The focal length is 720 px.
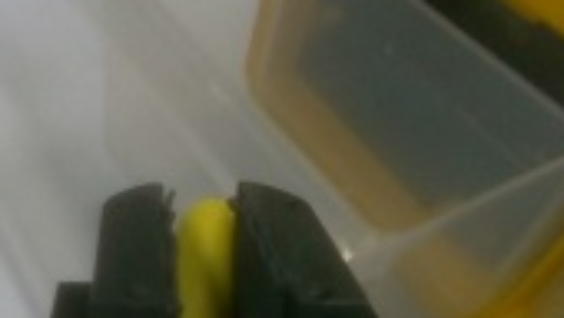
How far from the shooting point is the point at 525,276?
22.4cm

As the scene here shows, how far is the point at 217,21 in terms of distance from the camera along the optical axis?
0.237 meters

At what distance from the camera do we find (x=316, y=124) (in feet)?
0.832

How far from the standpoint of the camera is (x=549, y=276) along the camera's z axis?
221 millimetres

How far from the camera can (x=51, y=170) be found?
264mm

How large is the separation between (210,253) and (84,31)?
10.14 inches

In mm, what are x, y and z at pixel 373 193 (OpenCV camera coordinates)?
(28, 12, 244)

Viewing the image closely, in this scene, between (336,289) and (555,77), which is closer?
(336,289)

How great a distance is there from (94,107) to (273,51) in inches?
3.36

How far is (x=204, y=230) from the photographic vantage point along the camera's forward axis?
93 mm

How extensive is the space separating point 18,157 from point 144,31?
119 mm

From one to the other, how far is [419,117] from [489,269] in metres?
0.046

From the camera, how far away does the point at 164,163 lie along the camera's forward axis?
0.210m

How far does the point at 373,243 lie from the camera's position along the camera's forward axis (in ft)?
0.447

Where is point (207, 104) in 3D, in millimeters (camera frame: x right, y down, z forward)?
(-17, -12, 159)

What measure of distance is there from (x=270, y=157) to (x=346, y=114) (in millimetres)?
97

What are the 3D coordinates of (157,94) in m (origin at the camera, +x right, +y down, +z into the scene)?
(-0.029, -0.015, 0.168)

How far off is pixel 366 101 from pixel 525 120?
0.175 ft

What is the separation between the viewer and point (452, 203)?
0.719ft
